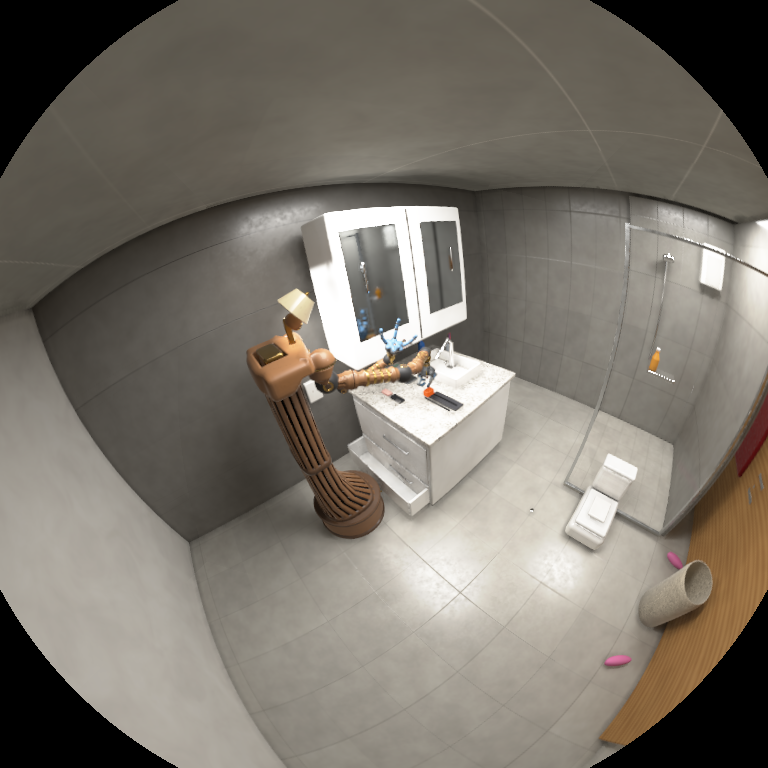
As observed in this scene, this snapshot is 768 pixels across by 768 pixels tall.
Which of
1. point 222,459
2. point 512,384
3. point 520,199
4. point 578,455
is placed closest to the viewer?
point 578,455

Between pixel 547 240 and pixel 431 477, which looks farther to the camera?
pixel 547 240

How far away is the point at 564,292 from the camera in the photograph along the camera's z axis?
2.493 metres

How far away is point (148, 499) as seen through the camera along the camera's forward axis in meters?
1.560

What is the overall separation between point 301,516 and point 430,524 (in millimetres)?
1223

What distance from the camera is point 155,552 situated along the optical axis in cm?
125.8

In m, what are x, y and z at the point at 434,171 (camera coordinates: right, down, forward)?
(0.434, -1.827, 1.710)

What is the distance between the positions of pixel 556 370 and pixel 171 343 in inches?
165.25

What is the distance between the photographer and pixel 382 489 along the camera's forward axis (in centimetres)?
229.3

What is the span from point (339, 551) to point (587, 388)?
11.250ft

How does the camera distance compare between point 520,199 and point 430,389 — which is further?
point 520,199

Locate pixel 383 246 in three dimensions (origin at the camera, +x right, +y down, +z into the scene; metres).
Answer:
(-0.003, -0.935, 1.618)

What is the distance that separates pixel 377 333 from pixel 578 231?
100.76 inches

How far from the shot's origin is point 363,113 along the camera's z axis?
640 millimetres

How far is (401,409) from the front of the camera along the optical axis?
200.9cm

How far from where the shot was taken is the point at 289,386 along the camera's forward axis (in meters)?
1.131

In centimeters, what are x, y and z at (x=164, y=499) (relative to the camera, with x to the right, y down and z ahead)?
(-204.9, 107.8, 167.4)

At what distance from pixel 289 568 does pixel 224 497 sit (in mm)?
952

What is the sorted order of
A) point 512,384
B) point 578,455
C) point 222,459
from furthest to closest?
point 512,384, point 222,459, point 578,455

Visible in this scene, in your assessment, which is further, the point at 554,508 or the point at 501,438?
the point at 501,438

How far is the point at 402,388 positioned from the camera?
225.7 centimetres

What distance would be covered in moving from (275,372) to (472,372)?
165.8cm

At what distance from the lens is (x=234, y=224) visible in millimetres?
1444
